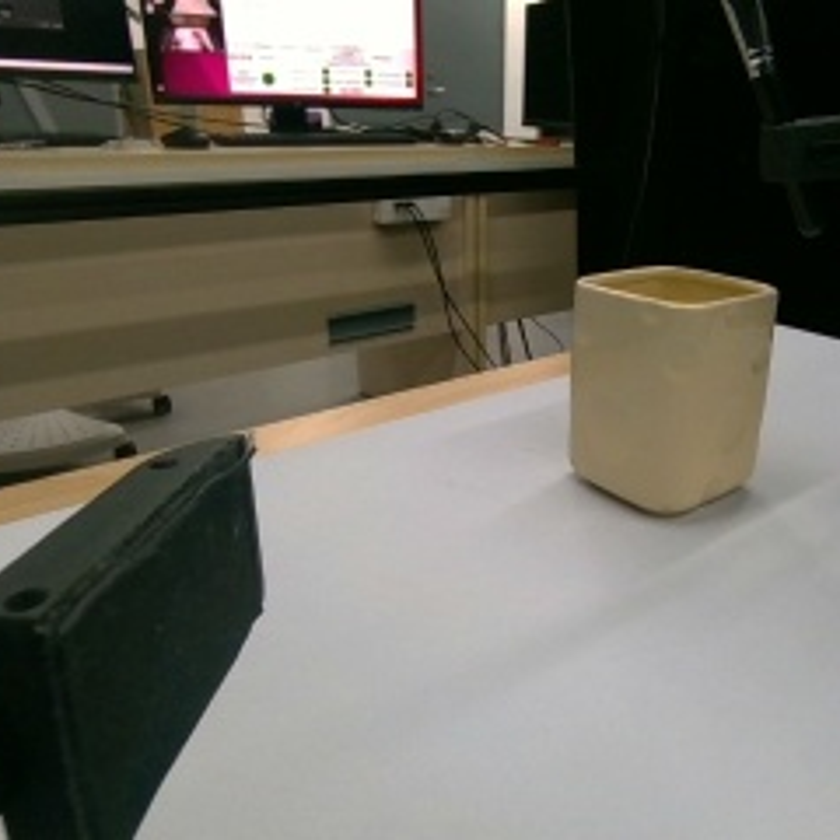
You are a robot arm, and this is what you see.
(1) Is the breadth of the cream square cup smaller than 200 mm?
Solution: yes
(2) Which is farther from the spot the photo was taken from, the monitor located at (288,57) or the cream square cup?
Solution: the monitor
